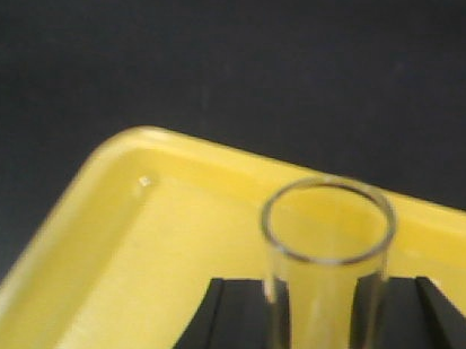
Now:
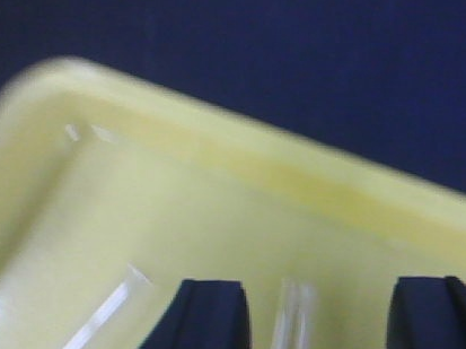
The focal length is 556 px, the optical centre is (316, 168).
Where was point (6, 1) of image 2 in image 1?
[85, 81]
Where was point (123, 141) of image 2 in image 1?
[184, 187]
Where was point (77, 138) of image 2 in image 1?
[148, 185]
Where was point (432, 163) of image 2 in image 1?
[441, 187]
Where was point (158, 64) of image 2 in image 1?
[209, 123]
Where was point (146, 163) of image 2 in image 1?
[203, 203]
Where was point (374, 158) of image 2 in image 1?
[391, 187]
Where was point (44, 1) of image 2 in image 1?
[115, 79]
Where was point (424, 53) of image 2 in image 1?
[429, 97]
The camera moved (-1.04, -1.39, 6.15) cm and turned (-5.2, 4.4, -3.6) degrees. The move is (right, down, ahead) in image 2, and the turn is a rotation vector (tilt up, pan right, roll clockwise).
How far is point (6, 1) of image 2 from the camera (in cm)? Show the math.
In image 1: (85, 81)
Lens distortion: small
Corrected for the turn = (85, 81) rotated by (5.2, -4.4, 3.6) degrees = (36, 8)
Parallax in x = 36 - 6 = 30 px
Pixels from centre = 36 - 316 = -280 px
Depth = (focal length · move right - pixels from centre · move ahead) / parallax = (556 · (-1.04) - (-280) · 6.15) / 30 = (-578.24 - (-1722)) / 30 = 1143.76 / 30 = 38.1 cm
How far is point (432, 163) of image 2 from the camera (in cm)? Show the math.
In image 1: (441, 187)
Lens distortion: small
Corrected for the turn = (441, 187) rotated by (5.2, -4.4, 3.6) degrees = (397, 143)
Parallax in x = 397 - 432 = -35 px
Pixels from centre = 397 - 316 = 81 px
Depth = (focal length · move right - pixels from centre · move ahead) / parallax = (556 · (-1.04) - 81 · 6.15) / (-35) = (-578.24 - 498.15) / (-35) = -1076.39 / (-35) = 30.8 cm
